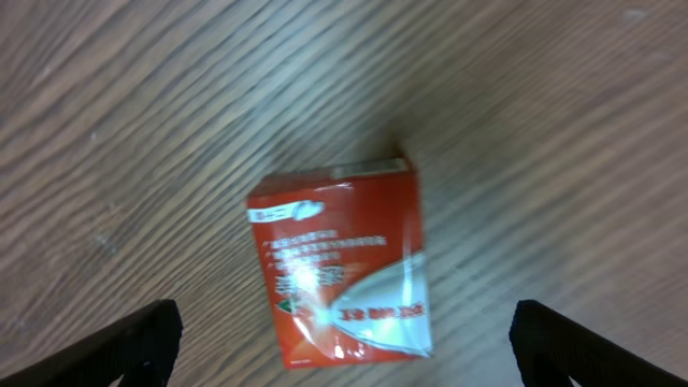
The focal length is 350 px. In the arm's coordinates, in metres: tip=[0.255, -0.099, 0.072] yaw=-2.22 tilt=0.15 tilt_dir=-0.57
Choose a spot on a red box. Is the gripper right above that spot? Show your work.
Red box: at (335, 215)
Where the gripper would land: (342, 242)
Error right in the image ≈ -0.003 m
Error up in the image ≈ 0.012 m
Image right, in the arm's axes = (cos(yaw), sin(yaw)) = (cos(-2.22), sin(-2.22)) = (-0.605, -0.797)
Image up, in the arm's axes = (-sin(yaw), cos(yaw)) = (0.797, -0.605)
Move = error right × image right + error up × image up = -0.003 × (-0.605, -0.797) + 0.012 × (0.797, -0.605) = (0.011, -0.005) m
New position = tip + move = (0.255, -0.099) + (0.011, -0.005) = (0.266, -0.104) m
Length of the move = √(0.011² + (-0.005)²) = 0.012 m
Lined up (within 0.02 m)? 0.012 < 0.02, so yes
